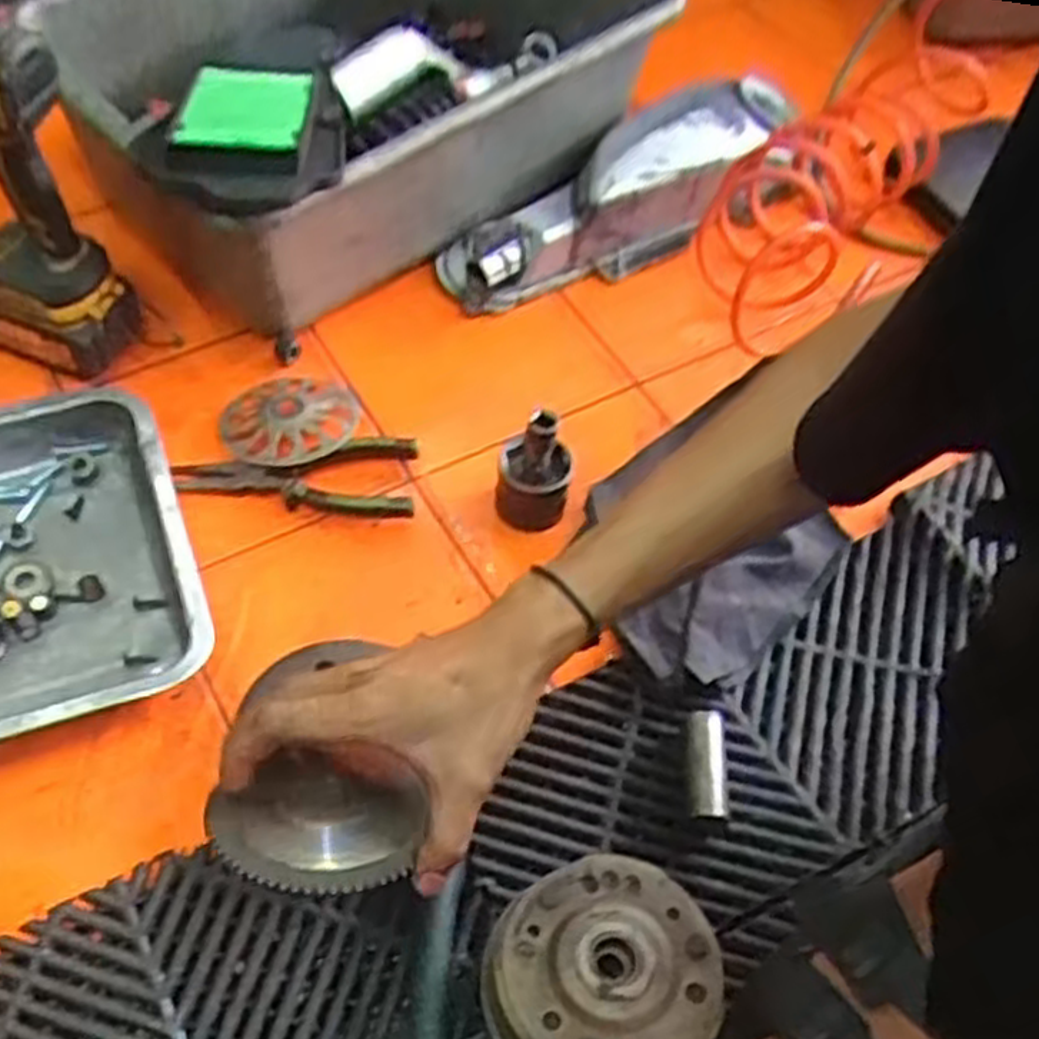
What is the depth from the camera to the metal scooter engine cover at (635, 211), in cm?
86.2
